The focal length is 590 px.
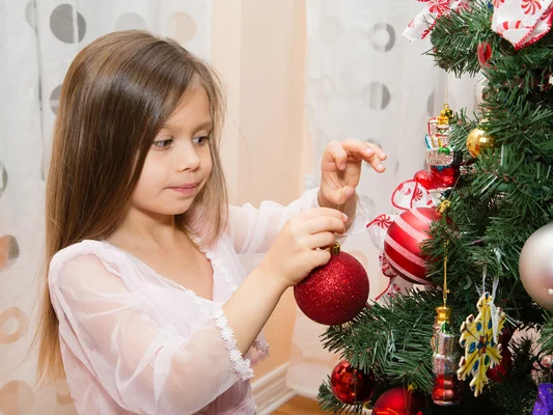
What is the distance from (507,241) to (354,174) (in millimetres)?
408

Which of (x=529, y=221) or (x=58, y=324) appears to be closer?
(x=529, y=221)

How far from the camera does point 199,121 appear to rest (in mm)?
942

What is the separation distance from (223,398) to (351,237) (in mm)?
801

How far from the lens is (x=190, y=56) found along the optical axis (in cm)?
101

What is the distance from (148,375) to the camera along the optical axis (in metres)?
0.79

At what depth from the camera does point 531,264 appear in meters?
0.52

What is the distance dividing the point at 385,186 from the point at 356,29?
433 mm

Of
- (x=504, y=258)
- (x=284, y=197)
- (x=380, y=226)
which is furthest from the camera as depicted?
(x=284, y=197)

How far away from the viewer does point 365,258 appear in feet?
5.65

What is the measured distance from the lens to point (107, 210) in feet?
3.15

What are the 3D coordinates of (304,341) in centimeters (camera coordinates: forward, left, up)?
(186, -9, -42)

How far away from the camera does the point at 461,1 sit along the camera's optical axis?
28.6 inches

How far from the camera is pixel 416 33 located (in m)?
0.78

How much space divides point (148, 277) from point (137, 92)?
0.98ft

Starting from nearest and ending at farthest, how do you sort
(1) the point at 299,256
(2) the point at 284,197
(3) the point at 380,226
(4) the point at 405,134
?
(1) the point at 299,256, (3) the point at 380,226, (4) the point at 405,134, (2) the point at 284,197

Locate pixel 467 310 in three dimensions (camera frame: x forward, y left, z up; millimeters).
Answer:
(720, -233, -126)

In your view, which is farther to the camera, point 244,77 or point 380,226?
point 244,77

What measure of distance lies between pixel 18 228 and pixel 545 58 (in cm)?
96

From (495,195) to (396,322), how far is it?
0.20 meters

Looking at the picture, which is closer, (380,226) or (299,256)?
(299,256)

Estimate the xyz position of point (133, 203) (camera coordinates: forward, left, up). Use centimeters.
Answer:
(99, 24, 1)

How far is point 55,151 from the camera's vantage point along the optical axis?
3.25 ft
